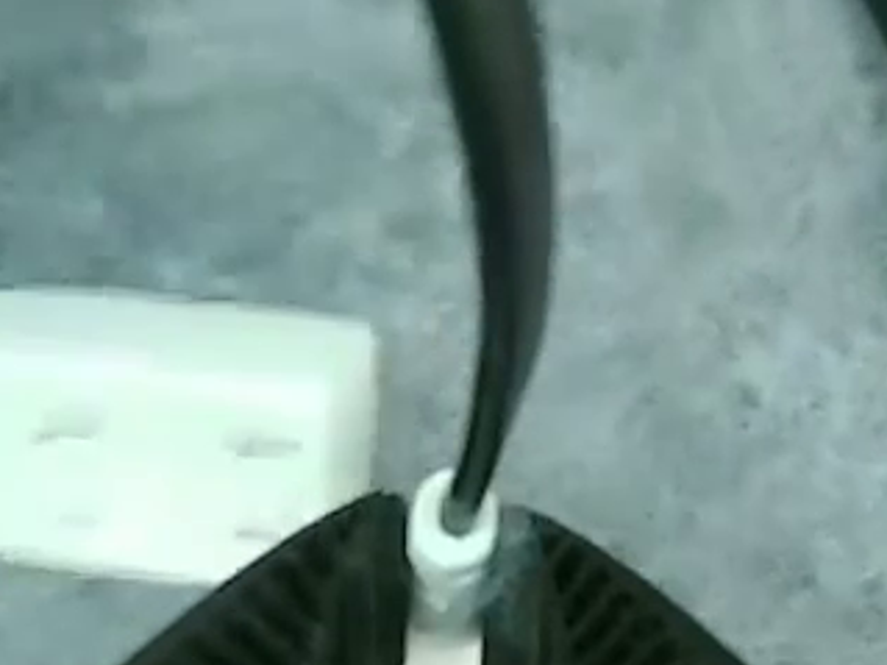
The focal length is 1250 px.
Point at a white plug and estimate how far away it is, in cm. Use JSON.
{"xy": [93, 432], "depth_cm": 13.7}
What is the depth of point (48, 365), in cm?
13.4
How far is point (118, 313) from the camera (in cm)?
14.4
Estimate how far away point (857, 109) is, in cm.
13.9
